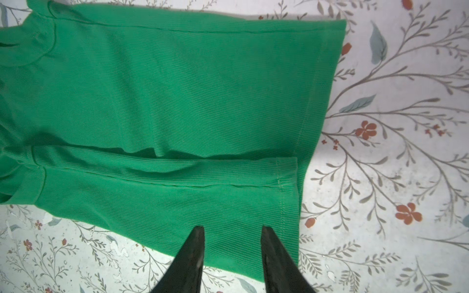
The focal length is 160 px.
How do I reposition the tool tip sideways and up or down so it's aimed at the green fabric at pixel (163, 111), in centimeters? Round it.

7cm to the left; 4cm up

